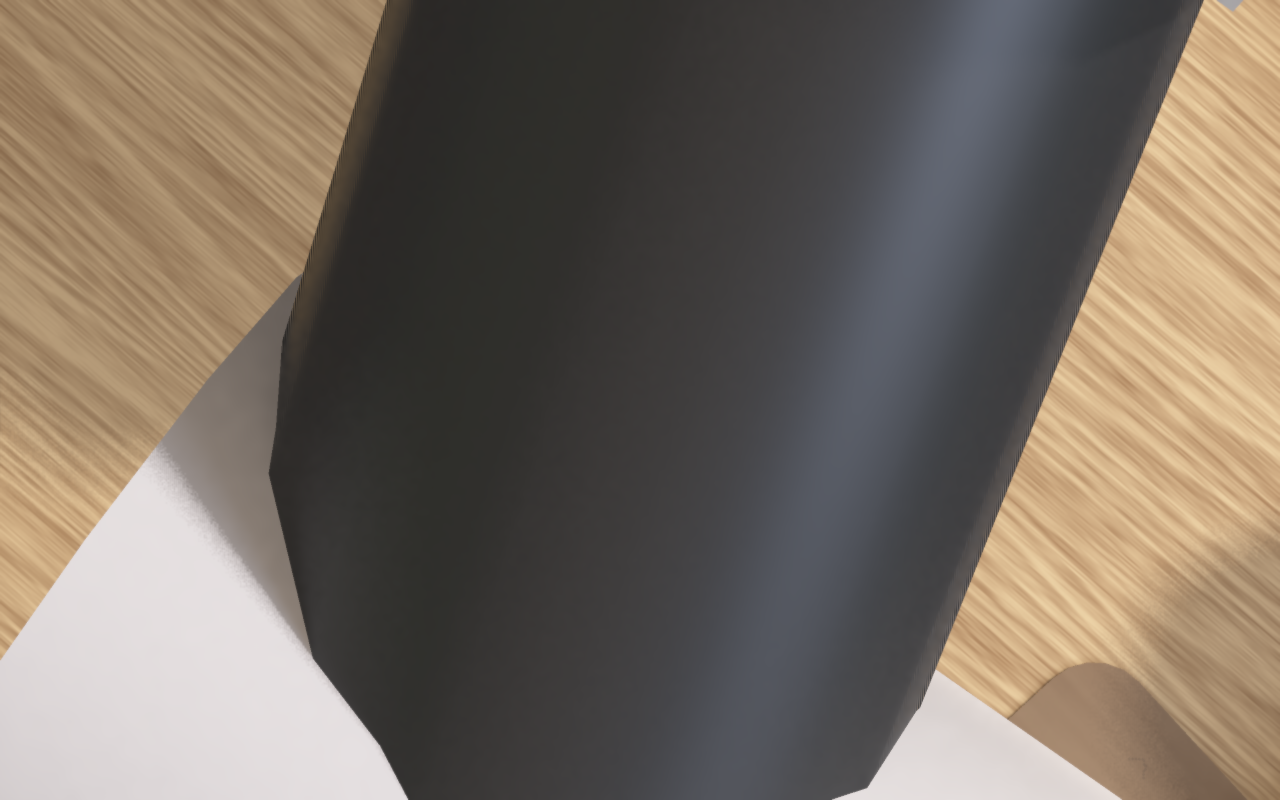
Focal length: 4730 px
- Please verify whether the lens is less than 40 centimeters from the spot at pixel [1033, 453].
- No
- Give me the range from the camera to the spot at pixel [393, 780].
- 50.5 centimeters
- how far away is the spot at pixel [427, 508] from the camera in this shot
- 49.2 centimeters
- What's the range from the camera to the spot at pixel [215, 702]?
- 50.5 centimeters
- Where along the depth axis is the spot at pixel [280, 67], counting from the camera?
- 95.9 centimeters
- please estimate depth for the spot at pixel [681, 480]
- 48.1 centimeters
